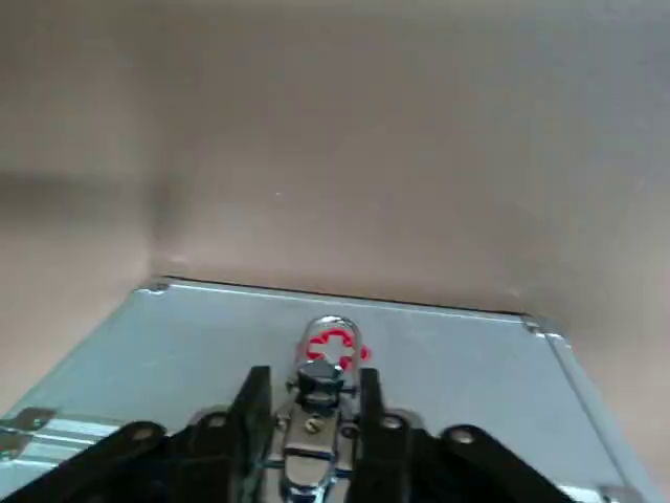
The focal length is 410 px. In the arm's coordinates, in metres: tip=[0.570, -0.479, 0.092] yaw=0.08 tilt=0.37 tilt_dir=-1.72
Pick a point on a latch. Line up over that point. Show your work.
Latch: pixel (314, 403)
Spot straight below the gripper: (315, 389)
Error right in the picture ≈ 0.001 m
Error up in the picture ≈ 0.002 m
Picture right, in the arm's axes = (cos(yaw), sin(yaw)) = (cos(0.08), sin(0.08)) = (0.997, 0.080)
Picture up, in the arm's axes = (-sin(yaw), cos(yaw)) = (-0.080, 0.997)
Move = error right × picture right + error up × picture up = 0.001 × (0.997, 0.080) + 0.002 × (-0.080, 0.997) = (0.001, 0.002) m
New position = tip + move = (0.570, -0.479) + (0.001, 0.002) = (0.571, -0.477) m
Distance to move = √(0.001² + 0.002²) = 0.002 m
Lined up already (within 0.02 m)? 0.002 < 0.02, so yes
